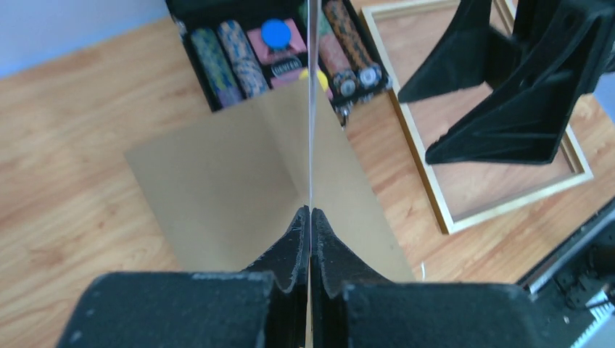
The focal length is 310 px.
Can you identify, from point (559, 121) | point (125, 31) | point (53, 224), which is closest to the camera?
point (559, 121)

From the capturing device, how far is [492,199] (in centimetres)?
56.7

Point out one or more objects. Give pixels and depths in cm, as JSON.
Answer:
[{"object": "case", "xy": [269, 51], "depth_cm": 52.9}, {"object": "backing panel", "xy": [217, 189], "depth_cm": 44.5}]

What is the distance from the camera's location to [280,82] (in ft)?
1.692

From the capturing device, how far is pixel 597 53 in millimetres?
158

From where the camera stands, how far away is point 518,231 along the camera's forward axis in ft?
1.850

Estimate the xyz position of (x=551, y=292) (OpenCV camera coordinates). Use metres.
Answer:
(0.424, 0.206, 0.550)

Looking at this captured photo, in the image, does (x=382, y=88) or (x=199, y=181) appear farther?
(x=382, y=88)

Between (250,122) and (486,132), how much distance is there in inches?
13.18

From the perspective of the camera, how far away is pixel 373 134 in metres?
0.552

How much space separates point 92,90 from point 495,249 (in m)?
0.715

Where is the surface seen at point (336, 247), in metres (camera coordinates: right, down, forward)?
(0.007, 0.021, 0.095)

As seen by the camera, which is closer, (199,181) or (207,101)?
(199,181)

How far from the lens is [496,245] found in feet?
1.806

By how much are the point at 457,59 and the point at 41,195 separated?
551mm

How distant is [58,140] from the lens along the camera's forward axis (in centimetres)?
45.5

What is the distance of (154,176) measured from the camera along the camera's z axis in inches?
16.76

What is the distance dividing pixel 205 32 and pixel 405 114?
0.358 meters
